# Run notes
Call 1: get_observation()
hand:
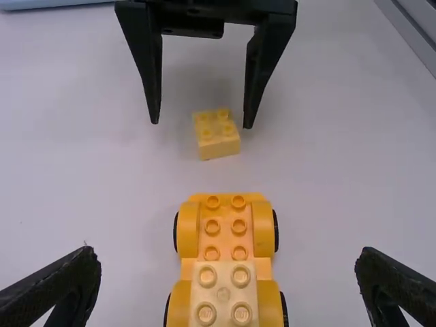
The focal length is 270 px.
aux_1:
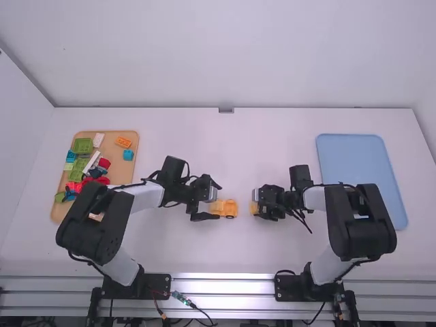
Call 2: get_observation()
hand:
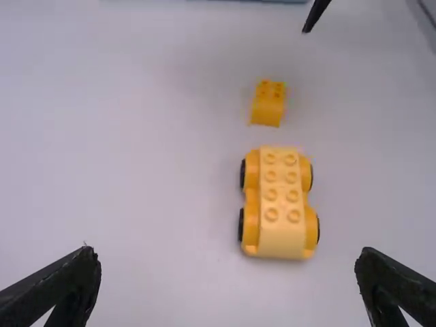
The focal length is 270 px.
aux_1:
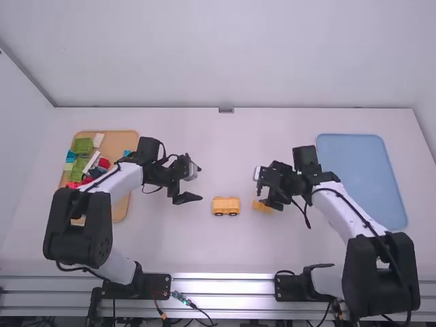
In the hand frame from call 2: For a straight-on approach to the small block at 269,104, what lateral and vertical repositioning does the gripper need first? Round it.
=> right: 5 cm, then up: 1 cm
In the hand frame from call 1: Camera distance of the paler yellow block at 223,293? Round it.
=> 12 cm
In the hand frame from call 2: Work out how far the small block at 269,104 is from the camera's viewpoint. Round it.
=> 28 cm
